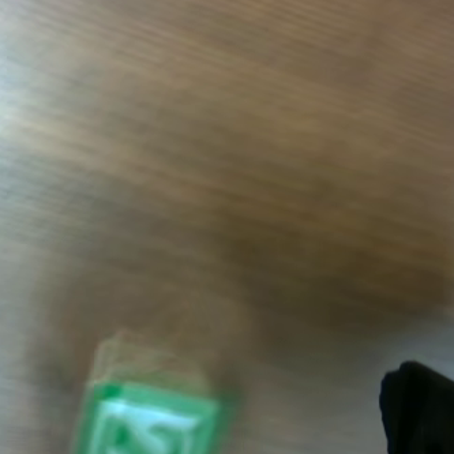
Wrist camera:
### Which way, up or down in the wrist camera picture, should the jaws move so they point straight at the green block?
Go down.

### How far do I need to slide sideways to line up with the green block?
That's 0.9 cm to the left.

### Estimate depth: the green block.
13.0 cm from the camera.

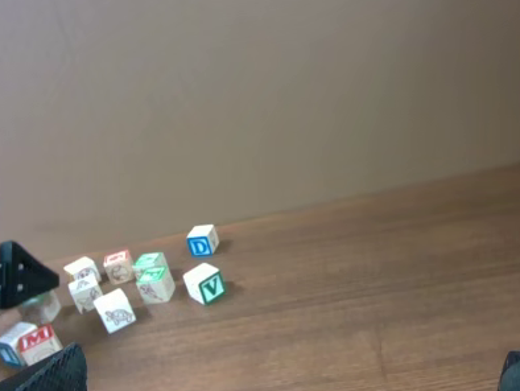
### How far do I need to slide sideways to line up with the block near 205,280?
That's 9.3 cm to the left.

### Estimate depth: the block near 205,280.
44.6 cm from the camera.

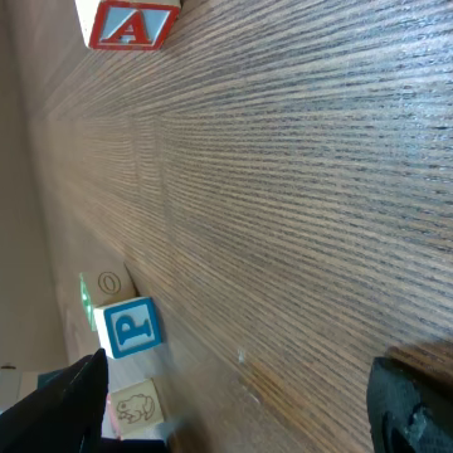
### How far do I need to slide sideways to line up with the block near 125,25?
That's 4.2 cm to the left.

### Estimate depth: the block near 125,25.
14.6 cm from the camera.

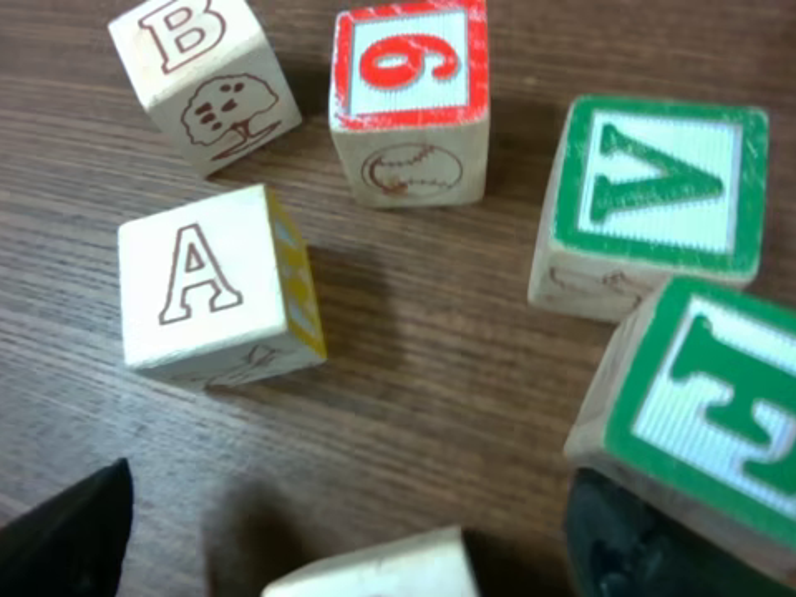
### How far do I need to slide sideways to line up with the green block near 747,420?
That's 5.0 cm to the right.

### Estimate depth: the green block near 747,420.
6.7 cm from the camera.

